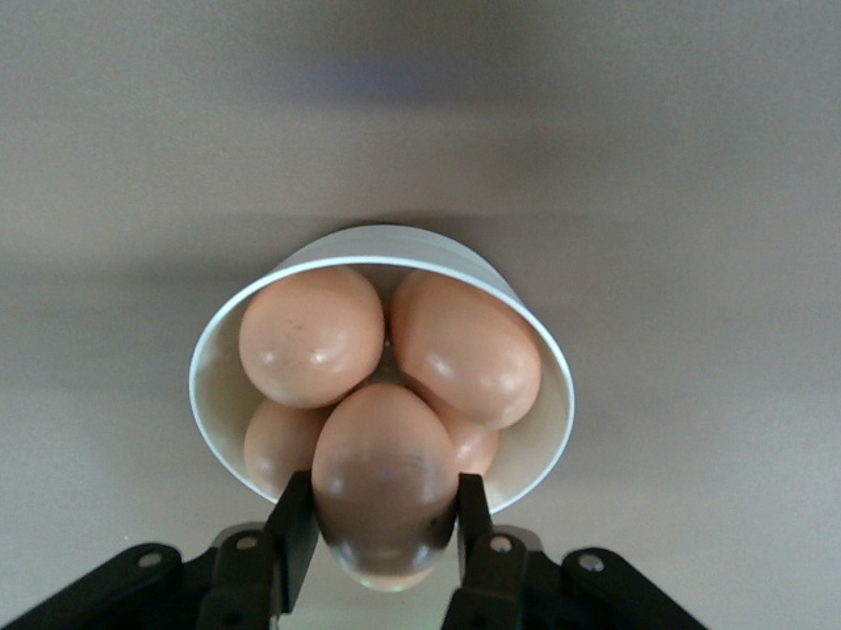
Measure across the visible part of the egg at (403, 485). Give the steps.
Physical span ≈ 4.0 cm
Opposite edges: (313, 485), (456, 485)
Apparent span = 456 − 313 = 143 px
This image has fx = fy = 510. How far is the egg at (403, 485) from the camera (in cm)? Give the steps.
Depth = focal length × physical span ÷ apparent span = 510 × 4.0 ÷ 143 = 14.3 cm
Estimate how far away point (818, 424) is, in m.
0.228
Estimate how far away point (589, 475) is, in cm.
24.9
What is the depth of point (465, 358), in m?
0.146
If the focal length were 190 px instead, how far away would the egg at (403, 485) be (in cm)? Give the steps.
Depth = focal length × physical span ÷ apparent span = 190 × 4.0 ÷ 143 = 5.3 cm
